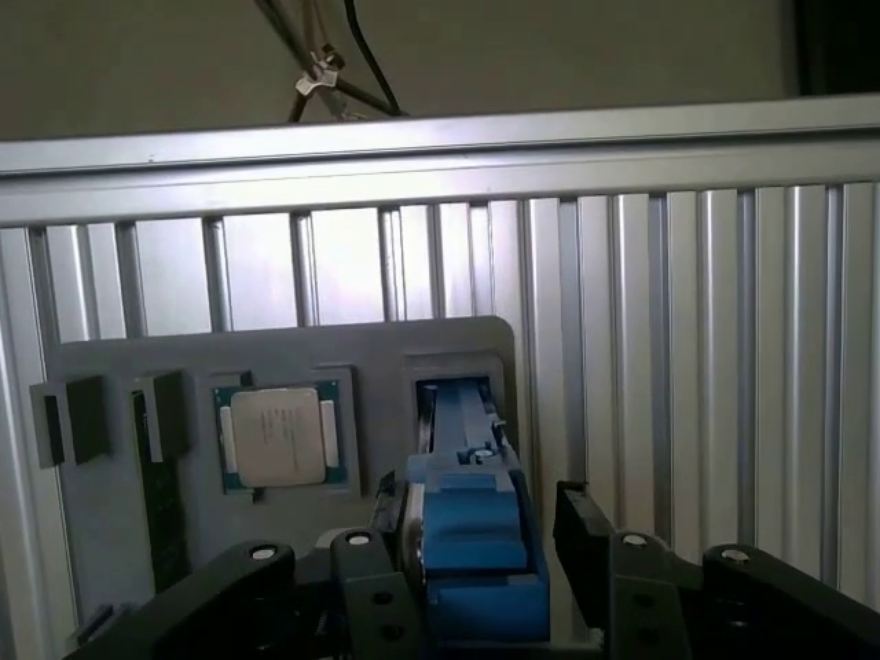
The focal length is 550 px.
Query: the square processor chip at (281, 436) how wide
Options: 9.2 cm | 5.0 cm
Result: 5.0 cm
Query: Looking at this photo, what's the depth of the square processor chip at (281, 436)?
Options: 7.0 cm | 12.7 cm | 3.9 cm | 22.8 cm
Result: 22.8 cm
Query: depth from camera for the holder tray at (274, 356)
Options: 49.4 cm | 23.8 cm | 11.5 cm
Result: 23.8 cm
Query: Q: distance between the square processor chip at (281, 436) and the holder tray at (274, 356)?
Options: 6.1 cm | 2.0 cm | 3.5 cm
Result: 3.5 cm
